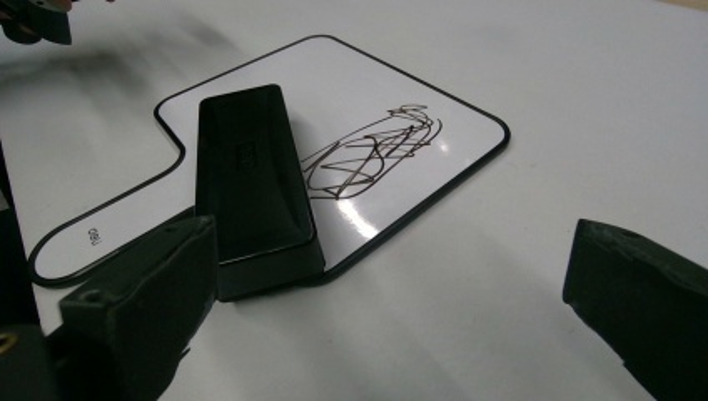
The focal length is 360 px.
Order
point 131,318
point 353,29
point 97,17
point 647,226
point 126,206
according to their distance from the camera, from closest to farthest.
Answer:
point 131,318 → point 647,226 → point 126,206 → point 353,29 → point 97,17

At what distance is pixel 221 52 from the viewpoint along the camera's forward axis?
0.33 meters

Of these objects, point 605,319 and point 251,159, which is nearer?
point 605,319

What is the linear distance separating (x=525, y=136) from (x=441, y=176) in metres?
0.07

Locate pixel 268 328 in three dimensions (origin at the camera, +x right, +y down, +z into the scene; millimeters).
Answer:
(-36, 54, 152)

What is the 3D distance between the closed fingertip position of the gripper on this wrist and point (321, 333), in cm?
6.4

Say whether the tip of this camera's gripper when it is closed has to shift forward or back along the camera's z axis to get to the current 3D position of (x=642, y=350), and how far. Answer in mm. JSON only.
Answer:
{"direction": "back", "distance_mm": 42}

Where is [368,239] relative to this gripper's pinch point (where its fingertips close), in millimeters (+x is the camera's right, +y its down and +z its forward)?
(-2, 12, 62)

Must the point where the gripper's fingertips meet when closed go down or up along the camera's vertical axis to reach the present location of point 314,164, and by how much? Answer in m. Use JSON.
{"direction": "up", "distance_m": 0.027}

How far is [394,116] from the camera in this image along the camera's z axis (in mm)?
238

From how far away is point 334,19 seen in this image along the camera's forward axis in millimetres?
354

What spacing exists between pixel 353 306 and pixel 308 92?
0.17 meters

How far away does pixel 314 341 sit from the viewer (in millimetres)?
147

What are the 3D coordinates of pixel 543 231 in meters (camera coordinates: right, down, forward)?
(0.091, 0.015, 0.172)

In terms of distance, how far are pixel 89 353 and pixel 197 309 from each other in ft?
0.07

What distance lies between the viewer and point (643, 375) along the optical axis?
70 millimetres

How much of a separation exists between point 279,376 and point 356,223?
0.08 metres

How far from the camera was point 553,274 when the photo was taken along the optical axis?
0.16m

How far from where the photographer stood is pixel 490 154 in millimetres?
206

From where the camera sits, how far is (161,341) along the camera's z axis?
0.212 ft

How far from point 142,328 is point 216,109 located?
0.17m

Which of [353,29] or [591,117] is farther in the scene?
[353,29]

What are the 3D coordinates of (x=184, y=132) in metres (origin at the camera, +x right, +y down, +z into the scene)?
(-0.115, -0.046, 0.247)

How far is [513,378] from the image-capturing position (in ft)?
0.43

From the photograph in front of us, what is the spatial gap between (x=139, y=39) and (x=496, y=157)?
36.5 centimetres

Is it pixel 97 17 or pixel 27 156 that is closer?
pixel 27 156

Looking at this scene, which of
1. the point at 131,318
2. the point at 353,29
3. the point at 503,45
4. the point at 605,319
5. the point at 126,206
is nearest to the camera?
the point at 131,318
